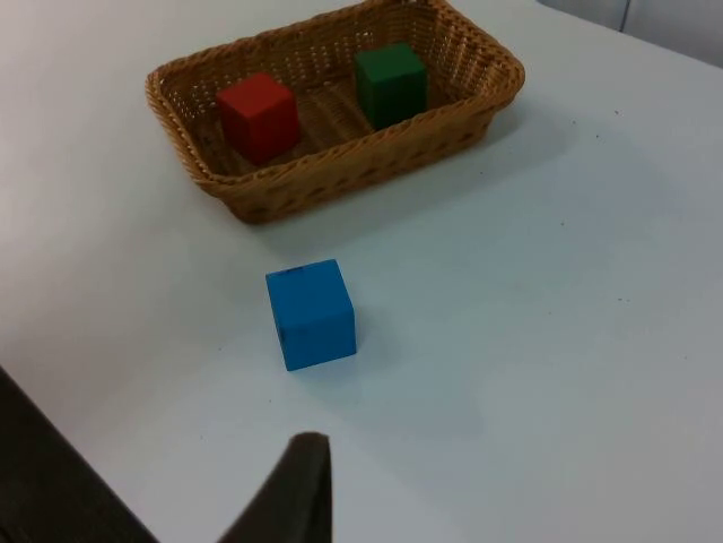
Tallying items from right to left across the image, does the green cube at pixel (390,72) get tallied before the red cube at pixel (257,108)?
yes

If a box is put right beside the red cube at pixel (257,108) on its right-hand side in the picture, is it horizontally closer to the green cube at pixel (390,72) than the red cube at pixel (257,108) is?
yes

